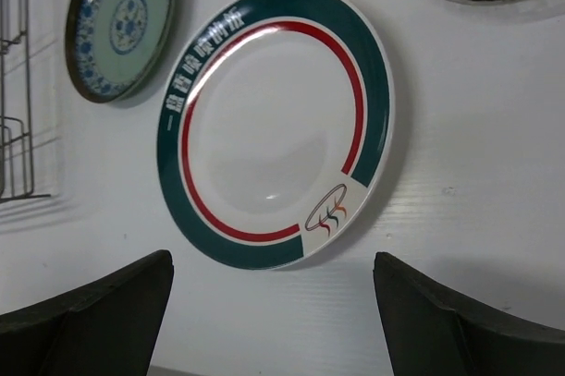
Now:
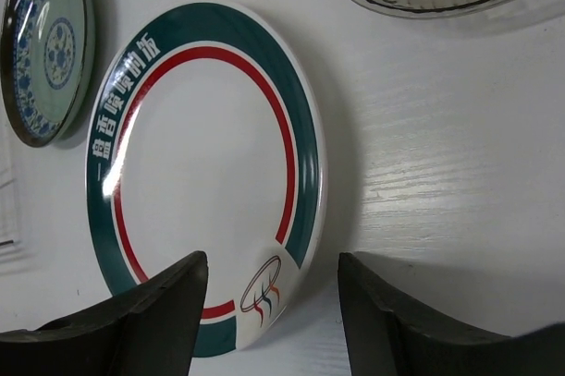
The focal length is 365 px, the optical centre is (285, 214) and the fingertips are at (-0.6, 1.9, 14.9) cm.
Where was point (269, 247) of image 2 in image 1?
[334, 178]
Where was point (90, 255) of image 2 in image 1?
[147, 200]
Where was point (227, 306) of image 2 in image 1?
[292, 229]
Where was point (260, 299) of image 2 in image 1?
[325, 218]
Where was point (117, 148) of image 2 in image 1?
[189, 103]
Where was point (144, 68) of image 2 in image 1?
[226, 37]
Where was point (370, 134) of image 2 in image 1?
[428, 92]
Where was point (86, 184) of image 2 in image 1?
[157, 132]
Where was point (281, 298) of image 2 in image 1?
[348, 214]
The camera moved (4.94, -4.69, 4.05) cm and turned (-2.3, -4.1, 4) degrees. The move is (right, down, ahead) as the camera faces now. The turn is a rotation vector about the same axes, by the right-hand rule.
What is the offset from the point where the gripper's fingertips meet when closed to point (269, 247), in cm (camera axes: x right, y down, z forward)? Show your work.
Match in image 1: (334, 178)
Lens distortion: small
Without the rotation = (334, 178) rotated by (2.3, 4.1, -4) degrees = (358, 158)
Parallax in x = 358 - 269 = 89 px
Pixels from centre = 358 - 285 = 73 px
Depth = (focal length * move right - pixels from centre * move ahead) / parallax = (365 * 4.94 - 73 * 4.05) / 89 = (1803.1 - 295.65) / 89 = 1507.45 / 89 = 16.9 cm
Right of the camera = (x - centre x) * depth / focal length = (269 - 285) * 16.9 / 365 = -0.7 cm
Down from the camera = (y - centre y) * depth / focal length = (247 - 214) * 16.9 / 365 = 1.5 cm
From the fingertips = (right, down, depth) - fingertips = (-0.7, 1.5, 16.9) - (-0.6, 1.9, 14.9) = (-0.1, -0.4, 2.0) cm
Between the fingers? no
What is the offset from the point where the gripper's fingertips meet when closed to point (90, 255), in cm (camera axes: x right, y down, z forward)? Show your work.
Match in image 1: (147, 200)
Lens distortion: small
Without the rotation = (147, 200) rotated by (2.3, 4.1, -4) degrees = (175, 194)
Parallax in x = 175 - 90 = 85 px
Pixels from centre = 175 - 285 = -110 px
Depth = (focal length * move right - pixels from centre * move ahead) / parallax = (365 * 4.94 - (-110) * 4.05) / 85 = (1803.1 - (-445.5)) / 85 = 2248.6 / 85 = 26.5 cm
Right of the camera ~ -14.4 cm
Down from the camera ~ 3.0 cm
From the fingertips = (right, down, depth) - fingertips = (-14.4, 3.0, 26.5) - (-0.6, 1.9, 14.9) = (-13.8, 1.1, 11.6) cm
Between the fingers? no
